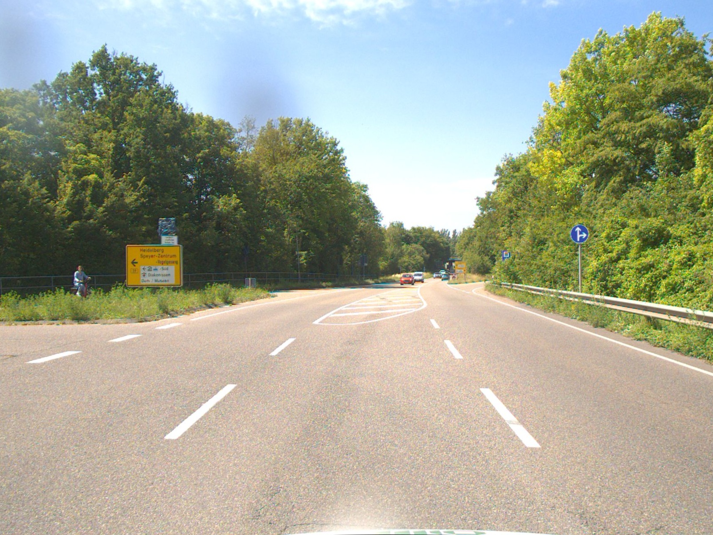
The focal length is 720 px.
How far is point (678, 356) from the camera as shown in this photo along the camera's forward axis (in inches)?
478

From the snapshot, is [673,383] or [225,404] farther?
[673,383]

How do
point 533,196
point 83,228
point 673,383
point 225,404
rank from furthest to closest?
point 533,196 > point 83,228 > point 673,383 > point 225,404

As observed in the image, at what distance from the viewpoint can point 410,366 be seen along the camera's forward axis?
35.6 feet

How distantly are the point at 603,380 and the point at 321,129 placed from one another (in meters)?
65.4

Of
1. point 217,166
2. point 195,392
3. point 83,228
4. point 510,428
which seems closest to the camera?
point 510,428

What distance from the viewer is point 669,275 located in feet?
68.4

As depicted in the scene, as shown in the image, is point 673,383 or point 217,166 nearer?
point 673,383

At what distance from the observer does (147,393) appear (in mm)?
8532

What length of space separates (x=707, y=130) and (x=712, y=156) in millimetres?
642

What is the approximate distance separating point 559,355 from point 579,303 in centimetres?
931

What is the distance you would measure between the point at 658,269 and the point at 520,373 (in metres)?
12.9

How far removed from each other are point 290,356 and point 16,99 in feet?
119

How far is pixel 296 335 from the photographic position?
15.8 m

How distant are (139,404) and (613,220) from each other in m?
20.6

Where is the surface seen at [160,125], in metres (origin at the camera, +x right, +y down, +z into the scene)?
(-12.31, -8.46, 45.79)

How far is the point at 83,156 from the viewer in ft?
140

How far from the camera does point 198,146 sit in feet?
168

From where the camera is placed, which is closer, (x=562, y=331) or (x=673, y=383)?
(x=673, y=383)

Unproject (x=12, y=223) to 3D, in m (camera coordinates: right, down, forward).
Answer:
(-16.82, -2.07, 36.10)

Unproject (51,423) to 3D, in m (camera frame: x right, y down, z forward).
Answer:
(-2.89, 1.42, 7.00)

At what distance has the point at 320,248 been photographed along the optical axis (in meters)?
75.5

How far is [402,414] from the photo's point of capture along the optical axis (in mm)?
7409
